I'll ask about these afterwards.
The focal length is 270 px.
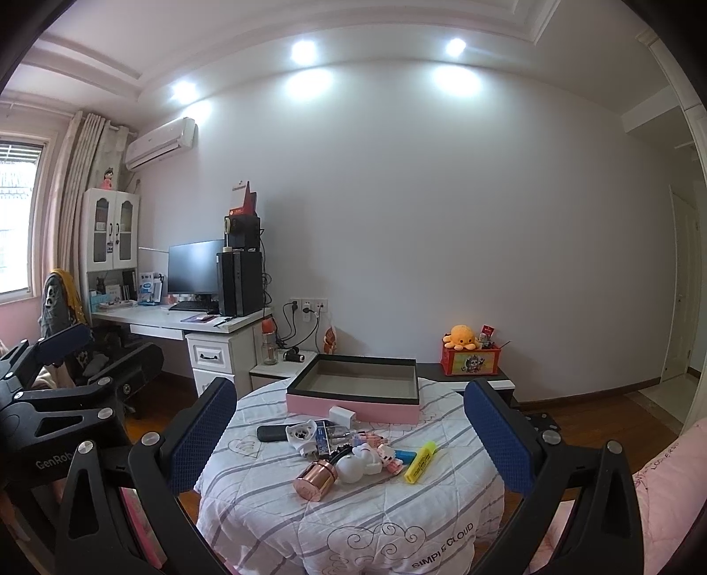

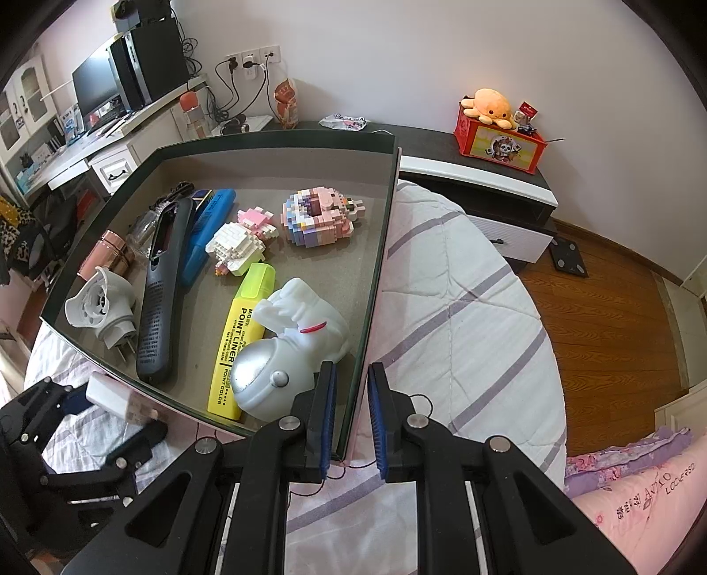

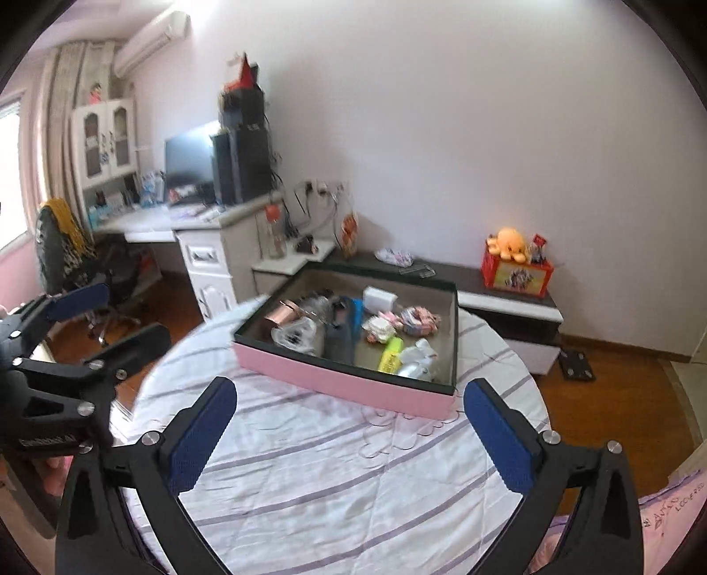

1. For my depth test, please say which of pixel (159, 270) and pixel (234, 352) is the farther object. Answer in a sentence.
In this photo, of pixel (159, 270) and pixel (234, 352), the more distant one is pixel (159, 270).
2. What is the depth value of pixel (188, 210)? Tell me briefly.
The distance between the lens and pixel (188, 210) is 118 cm.
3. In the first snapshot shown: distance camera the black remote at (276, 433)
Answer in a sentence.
The black remote at (276, 433) is at a depth of 45 cm.
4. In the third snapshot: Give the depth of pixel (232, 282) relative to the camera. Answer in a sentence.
From the look of it, pixel (232, 282) is 113 cm from the camera.
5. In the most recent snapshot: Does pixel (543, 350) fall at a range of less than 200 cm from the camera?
Yes
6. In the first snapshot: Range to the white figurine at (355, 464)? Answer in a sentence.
The image puts the white figurine at (355, 464) at a depth of 34 cm.
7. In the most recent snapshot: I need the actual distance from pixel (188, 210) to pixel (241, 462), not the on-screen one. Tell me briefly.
The distance from pixel (188, 210) to pixel (241, 462) is 134 cm.
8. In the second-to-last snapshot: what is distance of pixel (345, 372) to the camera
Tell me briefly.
Along the camera's viewing axis, pixel (345, 372) is 15 cm out.
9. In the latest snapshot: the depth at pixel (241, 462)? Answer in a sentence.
From the look of it, pixel (241, 462) is 23 cm from the camera.
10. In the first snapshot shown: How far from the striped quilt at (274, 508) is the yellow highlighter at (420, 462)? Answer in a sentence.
From the yellow highlighter at (420, 462) to the striped quilt at (274, 508) it is 23 cm.
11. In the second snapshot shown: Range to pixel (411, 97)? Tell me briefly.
The distance between the lens and pixel (411, 97) is 83 cm.
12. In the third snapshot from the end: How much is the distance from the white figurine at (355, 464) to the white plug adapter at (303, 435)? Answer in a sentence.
The distance of the white figurine at (355, 464) from the white plug adapter at (303, 435) is about 13 cm.
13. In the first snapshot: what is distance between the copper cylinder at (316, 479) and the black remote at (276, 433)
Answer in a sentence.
The distance from the copper cylinder at (316, 479) to the black remote at (276, 433) is 16 cm.
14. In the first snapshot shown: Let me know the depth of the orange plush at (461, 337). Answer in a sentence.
The orange plush at (461, 337) is at a depth of 140 cm.
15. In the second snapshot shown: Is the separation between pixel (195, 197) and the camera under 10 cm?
No
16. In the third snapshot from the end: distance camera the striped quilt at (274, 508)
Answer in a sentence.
Looking through the camera, the striped quilt at (274, 508) is about 28 cm away.
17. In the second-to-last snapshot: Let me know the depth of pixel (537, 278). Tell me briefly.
In camera coordinates, pixel (537, 278) has a depth of 103 cm.
